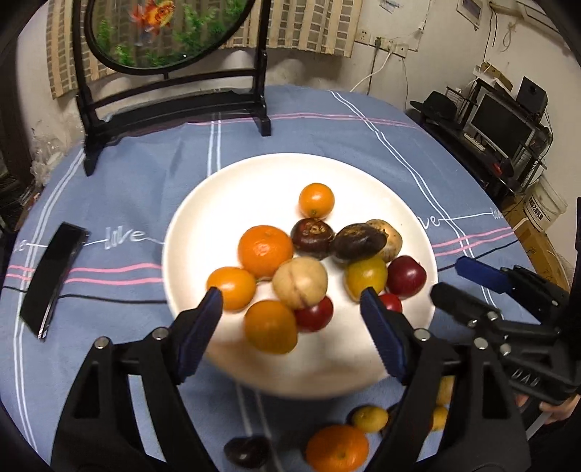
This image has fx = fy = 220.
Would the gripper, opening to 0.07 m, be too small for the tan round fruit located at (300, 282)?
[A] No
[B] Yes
[A]
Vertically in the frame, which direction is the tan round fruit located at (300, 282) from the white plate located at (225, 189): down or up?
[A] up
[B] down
[B]
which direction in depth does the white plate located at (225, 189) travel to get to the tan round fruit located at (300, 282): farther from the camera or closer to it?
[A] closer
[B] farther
[A]
